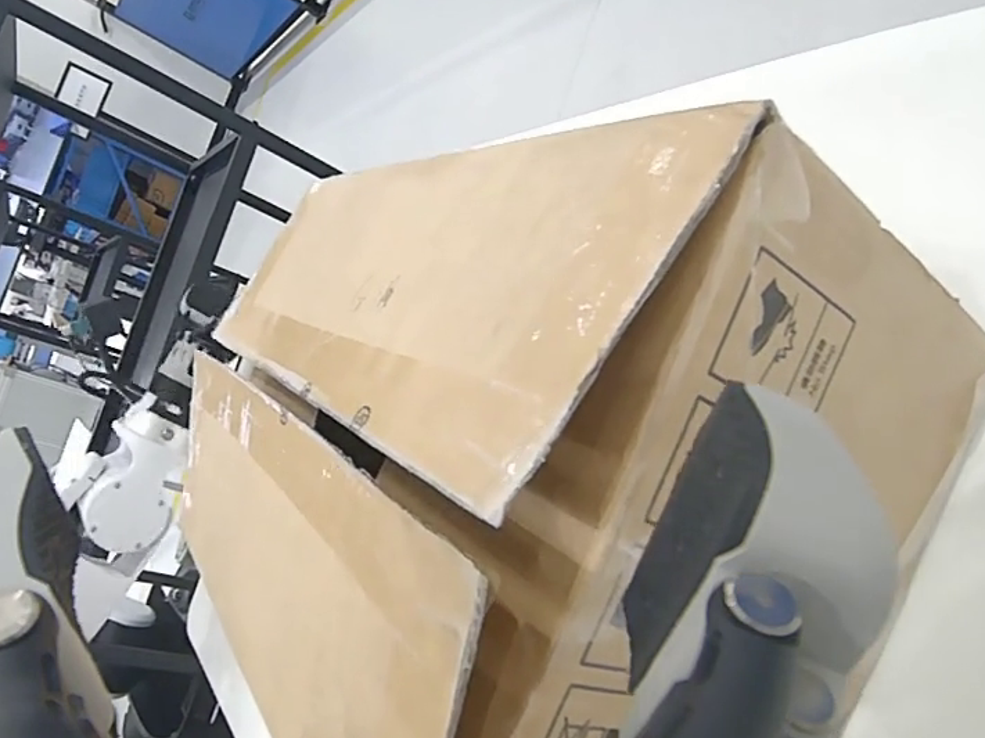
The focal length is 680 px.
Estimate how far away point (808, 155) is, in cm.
16.0
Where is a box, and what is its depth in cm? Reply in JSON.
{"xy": [535, 317], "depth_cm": 17.5}
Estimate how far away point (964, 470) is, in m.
0.238
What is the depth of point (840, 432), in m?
0.193
